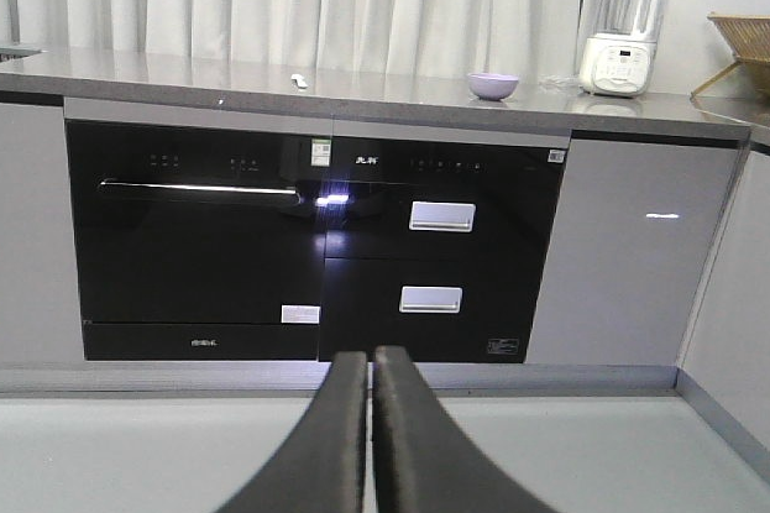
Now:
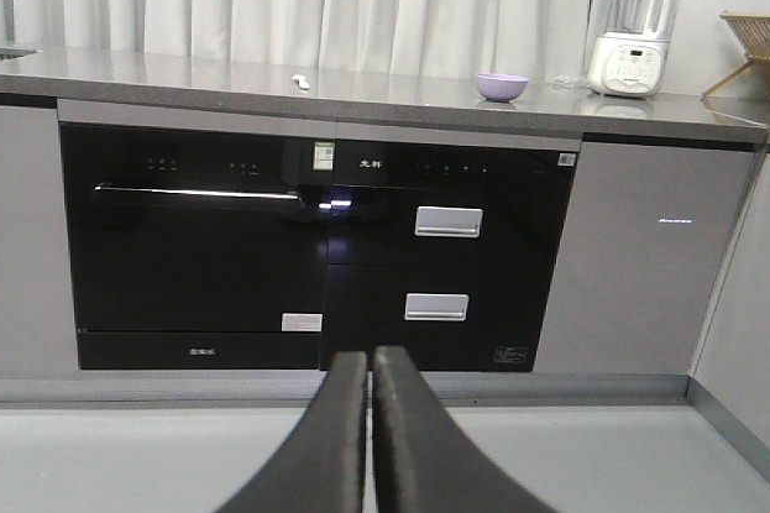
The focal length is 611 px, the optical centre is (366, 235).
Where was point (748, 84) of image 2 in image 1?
[735, 84]
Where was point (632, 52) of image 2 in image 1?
[621, 52]
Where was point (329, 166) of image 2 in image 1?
[326, 162]
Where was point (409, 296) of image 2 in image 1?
[405, 288]
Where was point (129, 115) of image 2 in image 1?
[133, 113]
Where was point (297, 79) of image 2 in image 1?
[295, 79]
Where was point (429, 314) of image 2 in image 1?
[424, 307]
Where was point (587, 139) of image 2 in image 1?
[576, 136]
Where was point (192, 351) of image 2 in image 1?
[194, 342]
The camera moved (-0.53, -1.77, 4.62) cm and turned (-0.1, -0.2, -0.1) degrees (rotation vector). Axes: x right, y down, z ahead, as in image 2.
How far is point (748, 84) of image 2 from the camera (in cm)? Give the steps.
In image 1: (735, 84)
Lens distortion: small
Without the rotation = (735, 84) rotated by (0.1, 0.2, 0.1) degrees = (738, 83)
Disparity in x = 738 − 748 = -10 px
Pixels from centre = 738 − 366 = 372 px
Depth = (focal length × move right − pixels from centre × move ahead) ÷ disparity = (611 × (-0.53) − 372 × 4.62) ÷ (-10) = (-323.83 − 1718.64) ÷ (-10) = -2042.47 ÷ (-10) = 204.2 cm
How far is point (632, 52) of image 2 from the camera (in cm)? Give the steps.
In image 1: (621, 52)
Lens distortion: small
Without the rotation = (621, 52) rotated by (0.1, 0.2, 0.1) degrees = (624, 51)
Disparity in x = 624 − 632 = -8 px, too small to triangulate
Estimated depth ≈ 173.7 cm
